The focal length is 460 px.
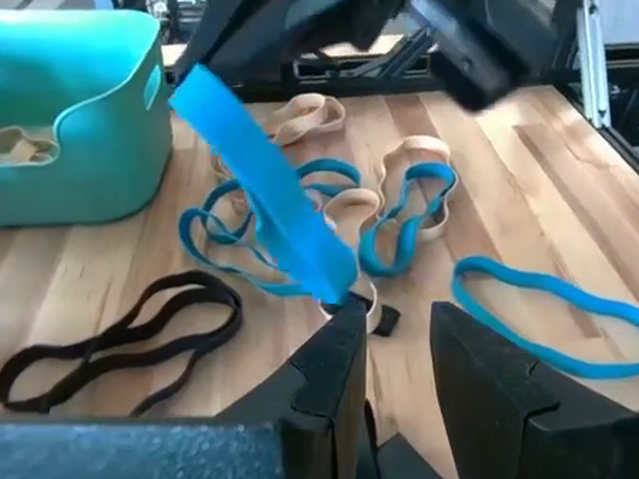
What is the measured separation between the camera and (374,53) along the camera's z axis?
1.927 ft

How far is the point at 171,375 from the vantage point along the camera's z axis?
1.005 feet

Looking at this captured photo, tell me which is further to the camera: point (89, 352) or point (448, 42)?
point (89, 352)

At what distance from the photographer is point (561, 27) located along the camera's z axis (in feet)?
1.740

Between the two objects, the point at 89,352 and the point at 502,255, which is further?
the point at 502,255

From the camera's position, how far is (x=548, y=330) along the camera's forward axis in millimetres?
314

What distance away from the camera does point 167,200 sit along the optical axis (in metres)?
0.436

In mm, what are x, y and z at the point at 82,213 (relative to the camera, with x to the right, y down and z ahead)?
(-195, -22, 399)

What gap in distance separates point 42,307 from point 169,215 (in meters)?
0.119

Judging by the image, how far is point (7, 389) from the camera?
0.993 ft

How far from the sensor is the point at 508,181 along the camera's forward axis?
0.435 metres

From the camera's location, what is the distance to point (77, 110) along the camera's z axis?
0.326 m

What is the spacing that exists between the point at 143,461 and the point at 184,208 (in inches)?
15.93

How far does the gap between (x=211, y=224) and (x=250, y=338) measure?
0.119m

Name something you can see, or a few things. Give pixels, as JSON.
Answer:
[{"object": "black band", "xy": [116, 340]}]

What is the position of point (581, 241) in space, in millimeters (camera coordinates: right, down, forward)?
(223, 2, 374)

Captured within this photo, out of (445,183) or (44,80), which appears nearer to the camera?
(445,183)
